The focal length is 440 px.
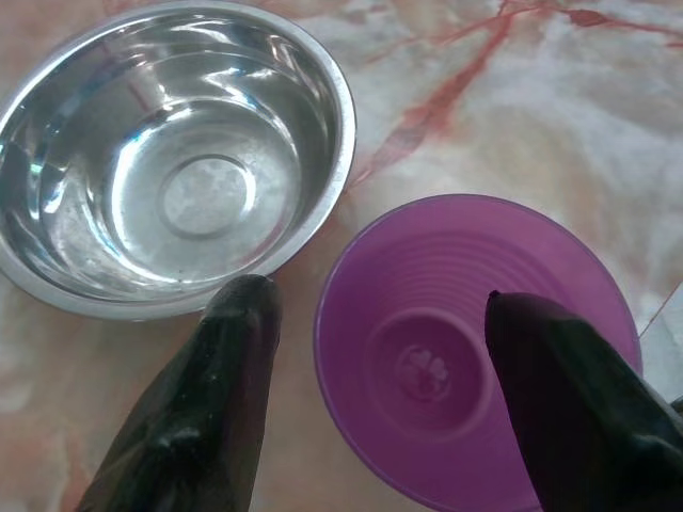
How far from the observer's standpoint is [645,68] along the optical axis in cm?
23.8

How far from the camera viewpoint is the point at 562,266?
0.115 meters

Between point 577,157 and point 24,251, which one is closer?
point 24,251

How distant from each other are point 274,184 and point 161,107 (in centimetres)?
6.8

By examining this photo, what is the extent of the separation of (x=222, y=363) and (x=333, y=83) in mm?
144

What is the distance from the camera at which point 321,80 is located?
0.599ft

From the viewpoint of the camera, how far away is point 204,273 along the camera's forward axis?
0.201 m

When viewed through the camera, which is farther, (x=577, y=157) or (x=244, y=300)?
(x=577, y=157)

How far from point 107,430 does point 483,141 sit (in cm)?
22.2

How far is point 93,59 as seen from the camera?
0.192 m

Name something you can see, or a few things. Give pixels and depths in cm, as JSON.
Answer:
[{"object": "cup", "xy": [427, 373], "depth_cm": 18.4}]

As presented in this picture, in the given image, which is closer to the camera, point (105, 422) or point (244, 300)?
point (244, 300)

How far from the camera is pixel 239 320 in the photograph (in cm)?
7.6

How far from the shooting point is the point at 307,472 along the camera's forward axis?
0.558 ft

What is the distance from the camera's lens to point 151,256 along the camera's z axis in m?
0.202

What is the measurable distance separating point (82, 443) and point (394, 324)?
0.457 feet

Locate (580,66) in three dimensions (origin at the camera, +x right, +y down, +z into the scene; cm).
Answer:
(13.4, -10.8, 24.0)

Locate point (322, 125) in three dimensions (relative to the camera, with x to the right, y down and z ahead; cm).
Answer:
(-0.8, -5.7, 18.6)
